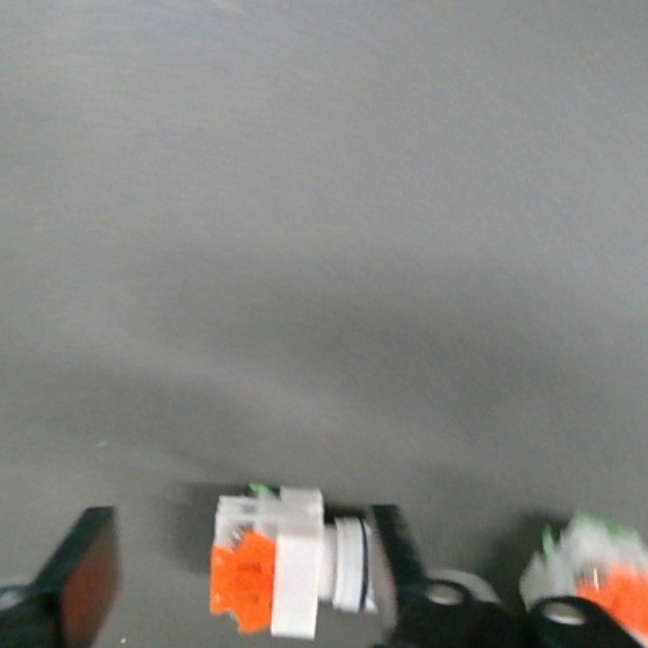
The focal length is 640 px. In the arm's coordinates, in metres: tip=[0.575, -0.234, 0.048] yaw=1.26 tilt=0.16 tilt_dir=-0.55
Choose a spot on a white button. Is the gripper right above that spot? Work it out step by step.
White button: pixel (279, 563)
Spot straight below the gripper: (259, 464)
Offset right in the image ≈ 0.007 m
Offset up in the image ≈ -0.020 m
Image right, in the arm's axes = (cos(yaw), sin(yaw)) = (cos(1.26), sin(1.26)) = (0.306, 0.952)
Image up, in the arm's axes = (-sin(yaw), cos(yaw)) = (-0.952, 0.306)
Move = offset right × image right + offset up × image up = 0.007 × (0.306, 0.952) + (-0.020) × (-0.952, 0.306) = (0.021, 0.001) m
New position = tip + move = (0.575, -0.234) + (0.021, 0.001) = (0.596, -0.233) m
Length of the move = √(0.021² + 0.001²) = 0.021 m
Lined up (within 0.02 m)? 0.021 ≥ 0.02, so no
